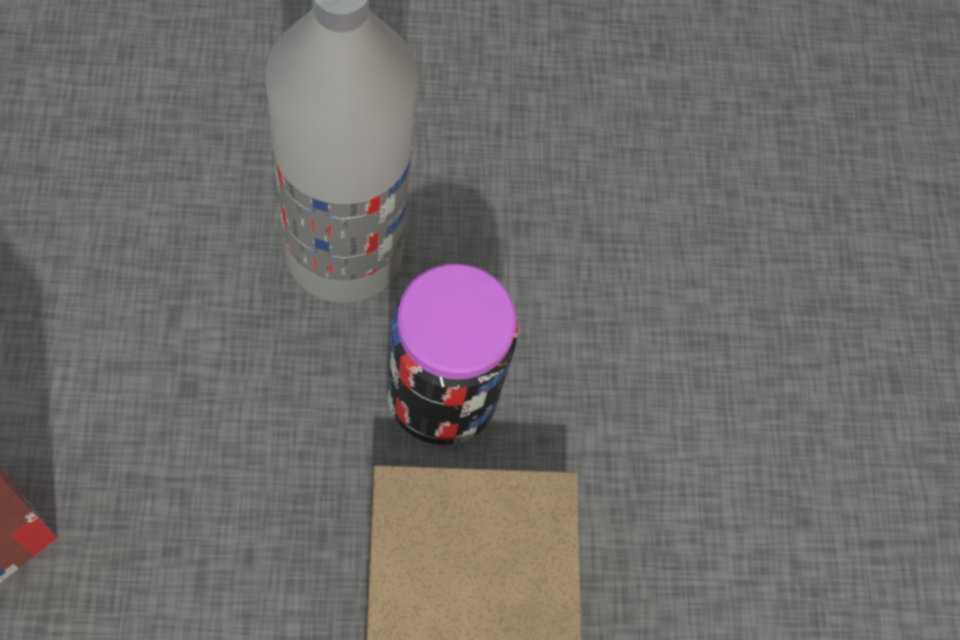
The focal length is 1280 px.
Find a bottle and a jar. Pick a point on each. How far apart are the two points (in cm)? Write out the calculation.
Bottle: at (342, 147), depth ≈ 73.4 cm
Jar: at (450, 353), depth ≈ 77.5 cm
Gap across the image ≈ 13.4 cm
Depth gap = 77.5 - 73.4 = 4.1 cm
Total distance = sqrt(gap across the image^2 + depth gap^2) = sqrt(13.4^2 + 4.1^2) = 14.0 cm
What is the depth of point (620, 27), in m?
1.057
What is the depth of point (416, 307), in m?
0.785
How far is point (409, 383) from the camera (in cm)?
81.3
